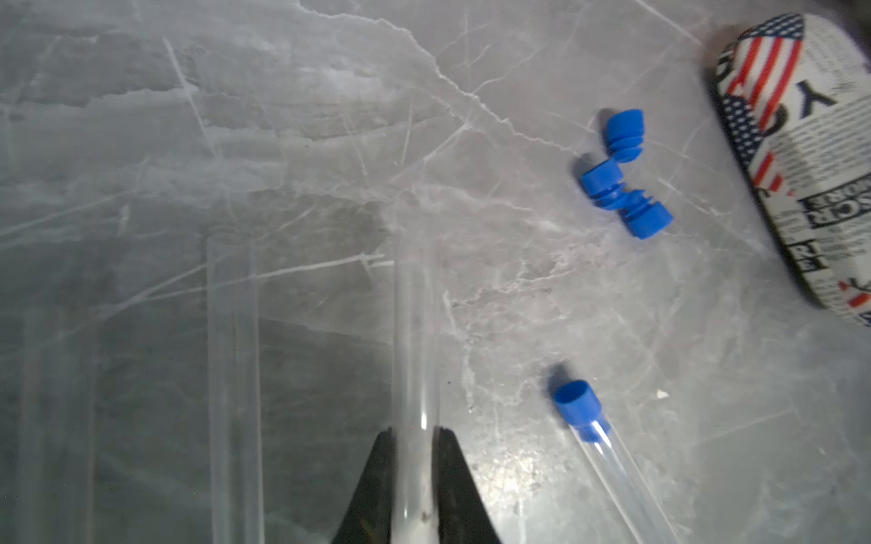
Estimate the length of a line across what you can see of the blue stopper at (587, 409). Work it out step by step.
Actual size ≈ 1.5 cm
Edge pixels: (567, 422), (600, 402)
Size in the image = √((600 − 567)² + (422 − 402)²) = 39 px
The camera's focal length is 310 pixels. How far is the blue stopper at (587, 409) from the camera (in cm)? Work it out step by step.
Distance = focal length × actual size / size in the image = 310 × 1.5 / 39 = 11.9 cm
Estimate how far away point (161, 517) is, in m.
0.101
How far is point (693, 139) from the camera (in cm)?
17.0
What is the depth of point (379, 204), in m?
0.130
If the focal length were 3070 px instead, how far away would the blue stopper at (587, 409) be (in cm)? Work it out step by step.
Distance = focal length × actual size / size in the image = 3070 × 1.5 / 39 = 118.1 cm
